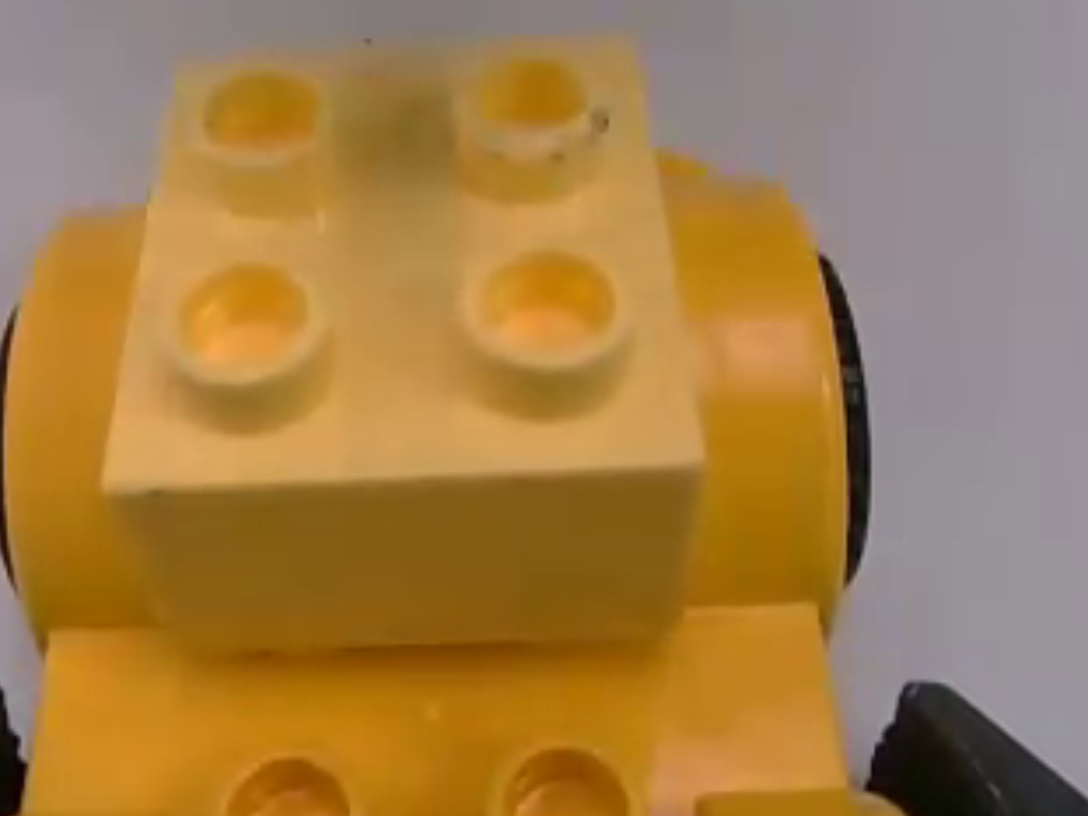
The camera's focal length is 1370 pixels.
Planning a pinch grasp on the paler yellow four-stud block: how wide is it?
about 32 mm
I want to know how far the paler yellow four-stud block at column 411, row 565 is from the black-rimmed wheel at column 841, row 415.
about 30 mm
